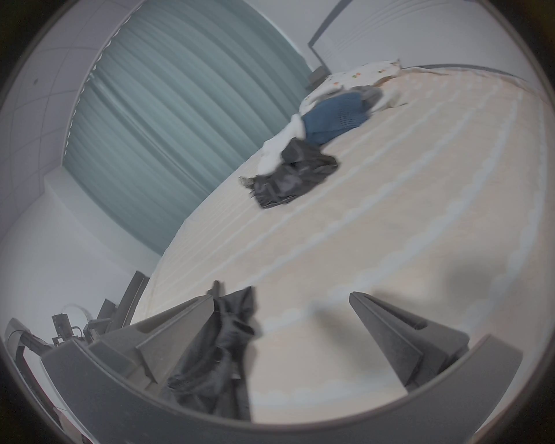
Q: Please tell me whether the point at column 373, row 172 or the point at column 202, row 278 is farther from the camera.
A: The more distant is the point at column 202, row 278.
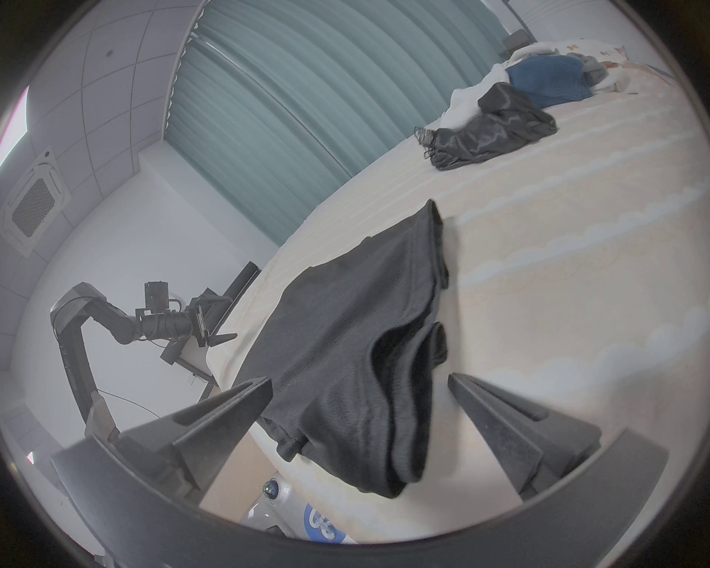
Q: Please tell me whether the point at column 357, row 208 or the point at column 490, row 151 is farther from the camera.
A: The more distant is the point at column 357, row 208.
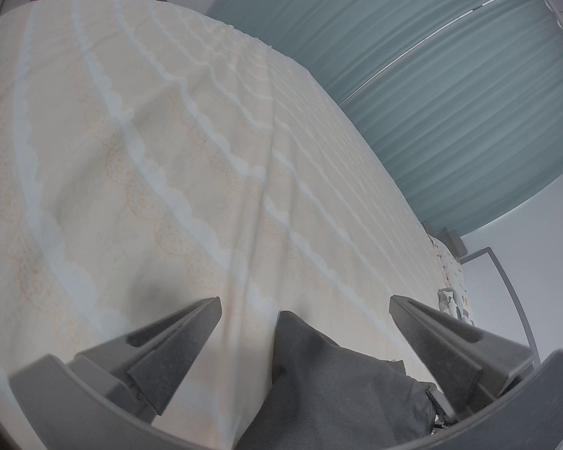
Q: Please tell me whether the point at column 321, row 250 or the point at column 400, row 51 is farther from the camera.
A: The more distant is the point at column 400, row 51.
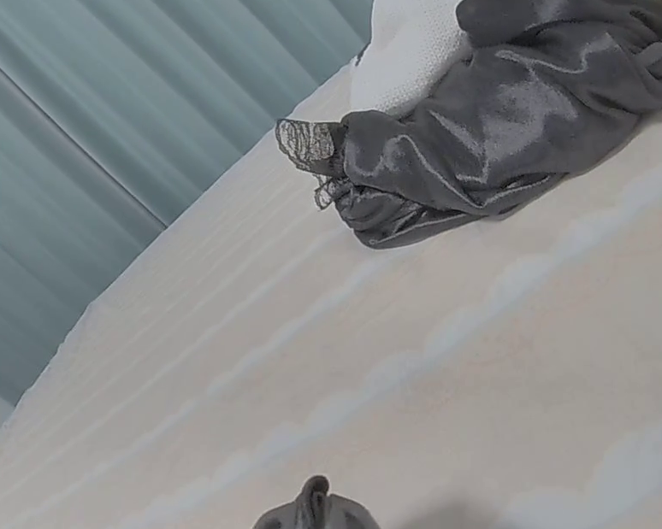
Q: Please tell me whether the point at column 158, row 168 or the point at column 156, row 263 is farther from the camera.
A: The more distant is the point at column 158, row 168.
